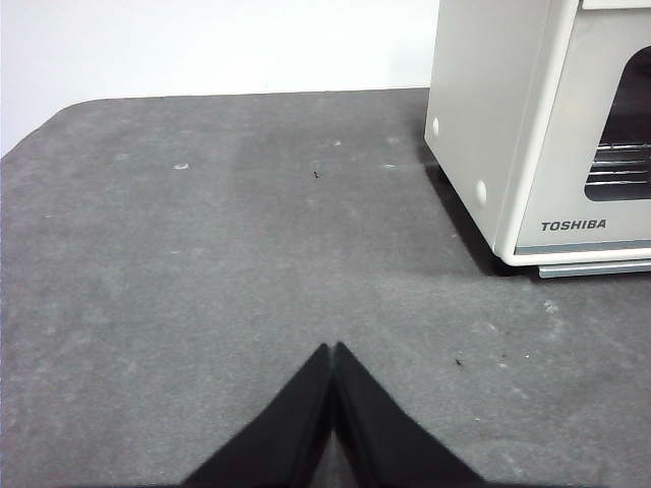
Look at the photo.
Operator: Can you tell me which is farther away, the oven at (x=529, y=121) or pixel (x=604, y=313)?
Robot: pixel (x=604, y=313)
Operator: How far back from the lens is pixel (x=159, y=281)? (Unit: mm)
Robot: 334 millimeters
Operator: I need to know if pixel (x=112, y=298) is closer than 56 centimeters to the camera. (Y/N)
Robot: Y
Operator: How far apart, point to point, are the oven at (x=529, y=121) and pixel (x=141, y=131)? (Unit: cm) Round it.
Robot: 48 centimeters
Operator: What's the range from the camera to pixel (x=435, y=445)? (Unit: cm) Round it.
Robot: 7 centimeters
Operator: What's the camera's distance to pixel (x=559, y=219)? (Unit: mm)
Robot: 290 millimeters
